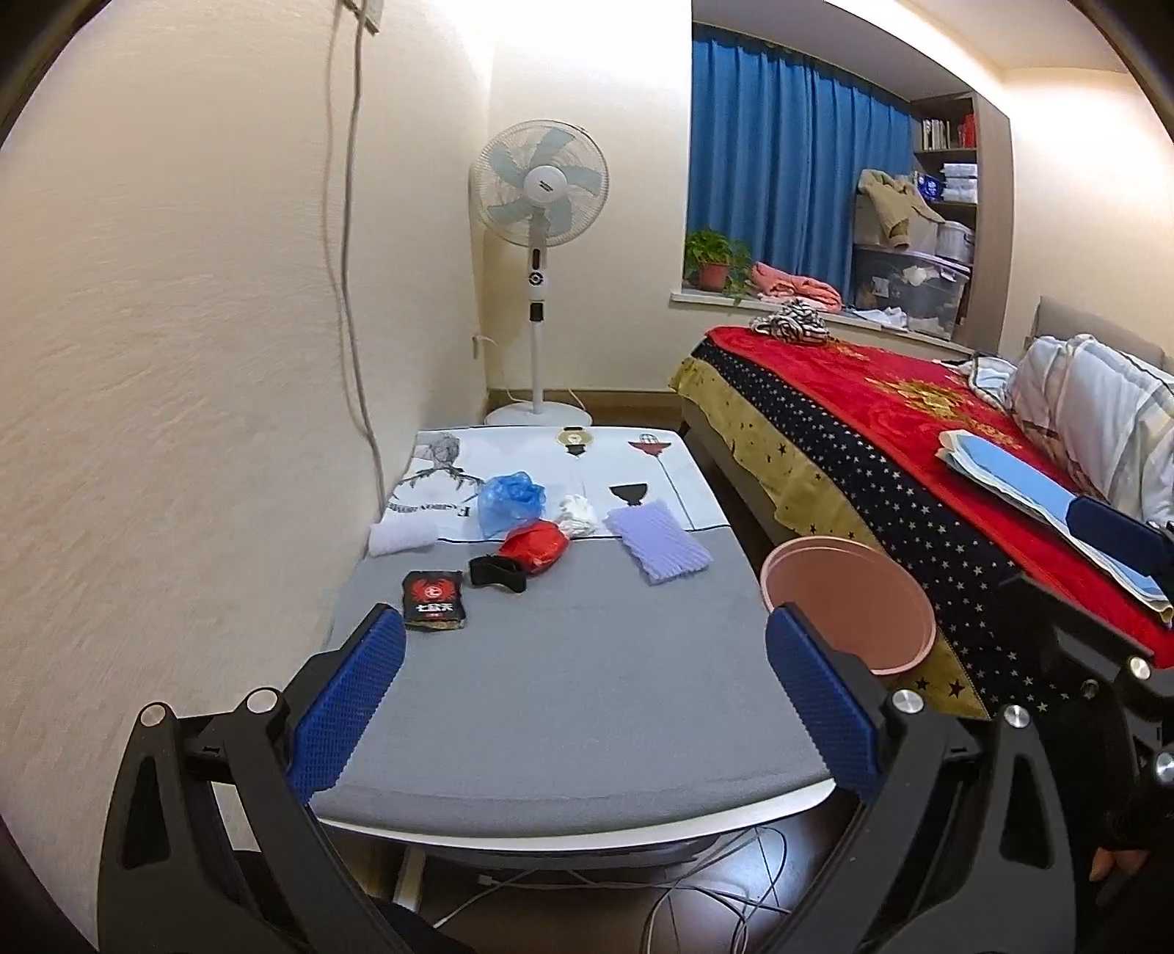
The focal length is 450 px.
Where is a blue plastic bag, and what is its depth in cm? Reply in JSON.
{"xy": [511, 501], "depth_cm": 53.2}
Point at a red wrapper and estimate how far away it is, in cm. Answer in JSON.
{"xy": [536, 544], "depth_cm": 50.8}
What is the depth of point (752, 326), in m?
1.180
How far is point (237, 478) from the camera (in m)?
0.259
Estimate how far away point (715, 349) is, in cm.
123.9
